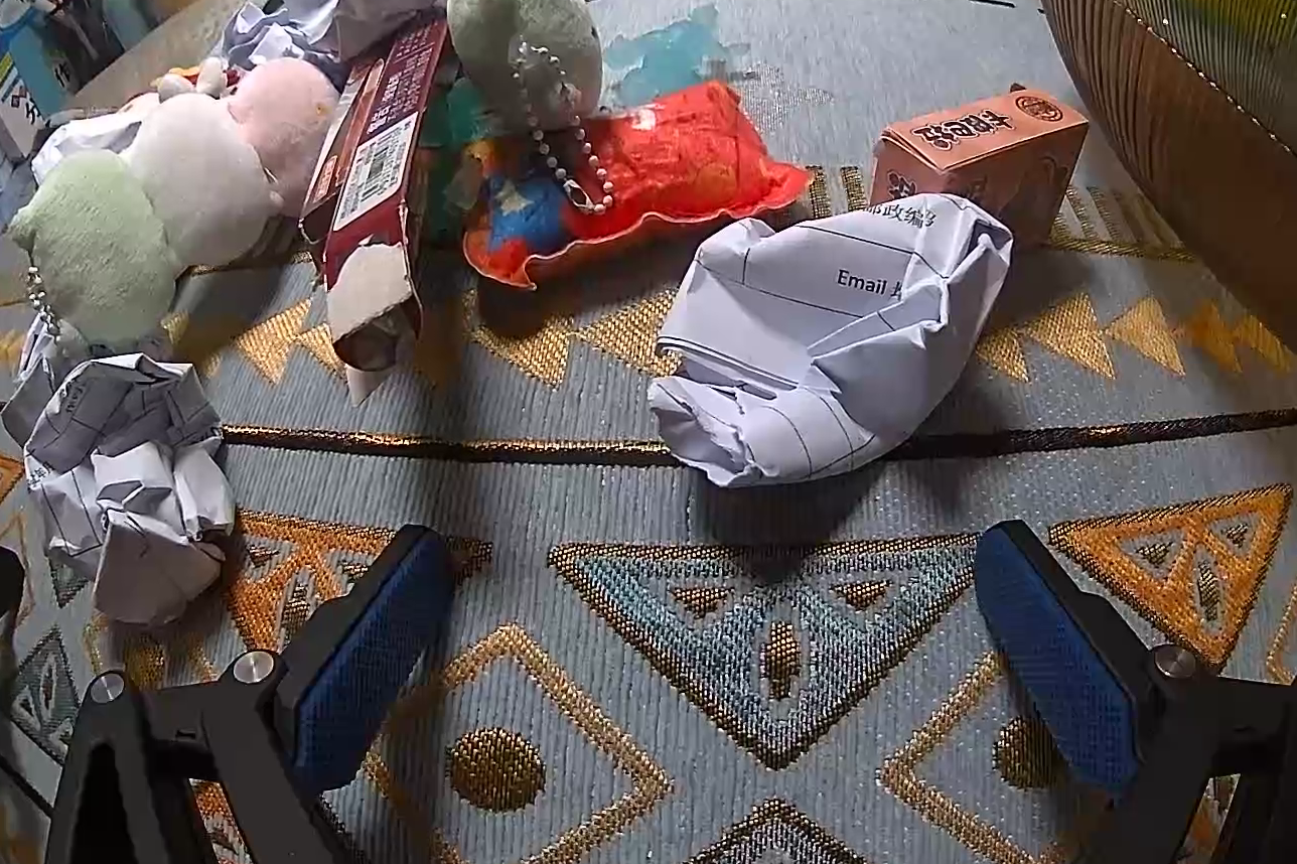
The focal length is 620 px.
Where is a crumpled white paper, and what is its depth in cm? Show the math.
Position in the image: (834, 344)
Endpoints: (676, 365), (986, 319)
Size in pixels = √((986 - 676)² + (365 - 319)²) = 313 px
Actual size ≈ 5.9 cm
Depth = focal length · actual size / size in pixels = 620 · 5.9 / 313 = 11.7 cm
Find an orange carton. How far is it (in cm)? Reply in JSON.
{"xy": [985, 153], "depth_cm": 11.3}
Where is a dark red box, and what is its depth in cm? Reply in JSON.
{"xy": [381, 173], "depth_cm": 9.7}
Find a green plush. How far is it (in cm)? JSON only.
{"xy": [522, 42], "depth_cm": 11.7}
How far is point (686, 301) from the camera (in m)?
0.12
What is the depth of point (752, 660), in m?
0.10
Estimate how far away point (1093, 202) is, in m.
0.17
